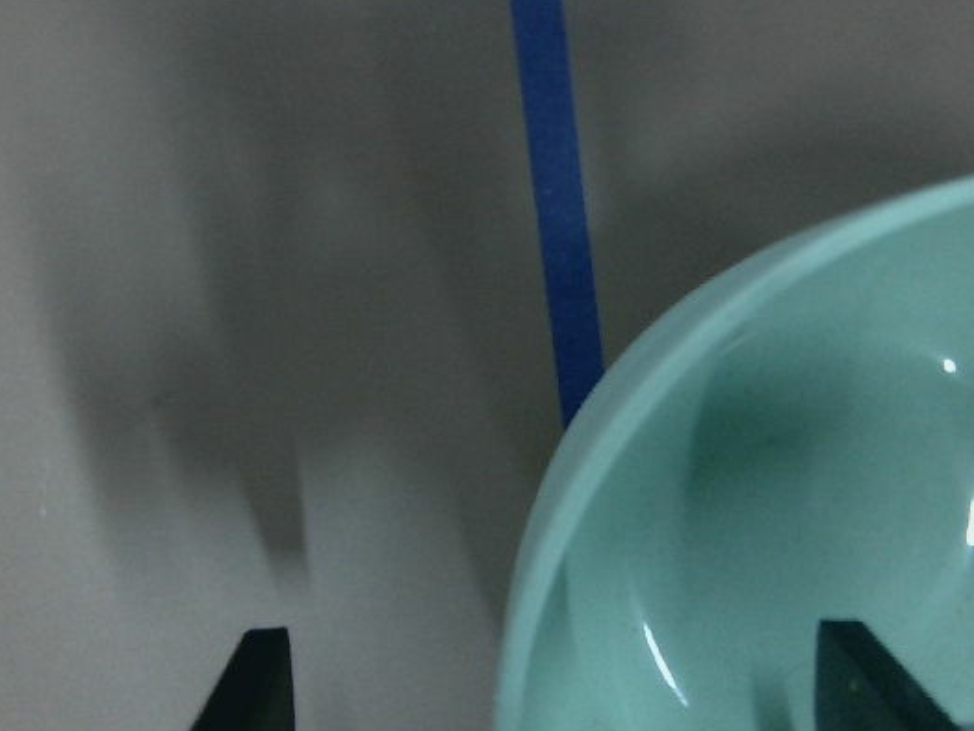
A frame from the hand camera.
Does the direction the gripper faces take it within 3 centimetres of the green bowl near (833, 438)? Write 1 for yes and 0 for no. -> 0
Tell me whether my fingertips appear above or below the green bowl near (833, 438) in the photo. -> below
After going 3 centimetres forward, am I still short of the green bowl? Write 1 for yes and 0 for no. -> 0
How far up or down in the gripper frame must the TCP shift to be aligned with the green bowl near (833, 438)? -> up by 3.5 centimetres
